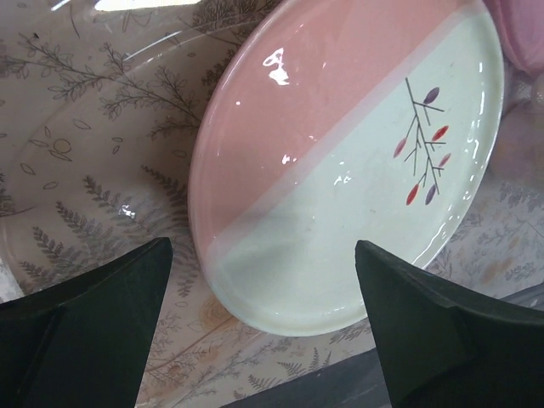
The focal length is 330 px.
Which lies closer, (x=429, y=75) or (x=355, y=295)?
(x=429, y=75)

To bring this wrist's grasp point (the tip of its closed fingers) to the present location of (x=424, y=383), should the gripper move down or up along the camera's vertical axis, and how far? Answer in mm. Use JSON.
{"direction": "down", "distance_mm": 28}

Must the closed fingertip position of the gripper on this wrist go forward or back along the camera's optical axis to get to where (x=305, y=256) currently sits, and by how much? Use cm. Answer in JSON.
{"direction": "forward", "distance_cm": 4.0}

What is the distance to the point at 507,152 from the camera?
0.322 m

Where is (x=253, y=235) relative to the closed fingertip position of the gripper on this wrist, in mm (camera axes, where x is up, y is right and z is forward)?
(4, -4, 14)

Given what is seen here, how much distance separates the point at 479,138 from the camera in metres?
0.220

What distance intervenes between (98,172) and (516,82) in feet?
1.222

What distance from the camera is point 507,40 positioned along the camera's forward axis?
0.250m

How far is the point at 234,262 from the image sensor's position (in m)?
0.163

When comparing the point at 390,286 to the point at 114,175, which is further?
the point at 114,175

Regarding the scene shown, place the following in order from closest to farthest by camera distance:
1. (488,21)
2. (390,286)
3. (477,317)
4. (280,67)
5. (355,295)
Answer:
(477,317)
(390,286)
(280,67)
(488,21)
(355,295)

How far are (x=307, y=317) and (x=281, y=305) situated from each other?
0.025 m

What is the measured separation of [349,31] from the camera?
0.144 m

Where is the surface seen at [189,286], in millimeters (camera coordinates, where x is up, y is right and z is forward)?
(-55, -53, 232)

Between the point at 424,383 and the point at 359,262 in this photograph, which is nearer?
the point at 424,383

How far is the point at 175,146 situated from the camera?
7.47 inches

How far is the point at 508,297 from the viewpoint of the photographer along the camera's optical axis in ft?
1.790

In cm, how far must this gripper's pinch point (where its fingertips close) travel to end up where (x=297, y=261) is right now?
4.4

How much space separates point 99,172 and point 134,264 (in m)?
0.088

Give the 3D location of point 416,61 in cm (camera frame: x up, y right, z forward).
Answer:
(7.5, 7.8, 17.1)

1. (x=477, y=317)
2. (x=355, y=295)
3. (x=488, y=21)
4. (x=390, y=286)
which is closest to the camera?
(x=477, y=317)

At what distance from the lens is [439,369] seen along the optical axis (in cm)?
7.8

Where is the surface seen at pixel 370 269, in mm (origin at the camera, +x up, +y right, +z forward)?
(-24, 41, 129)

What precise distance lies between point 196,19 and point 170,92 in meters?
0.039

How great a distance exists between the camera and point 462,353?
69 mm

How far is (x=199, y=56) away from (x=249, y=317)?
14.2 cm
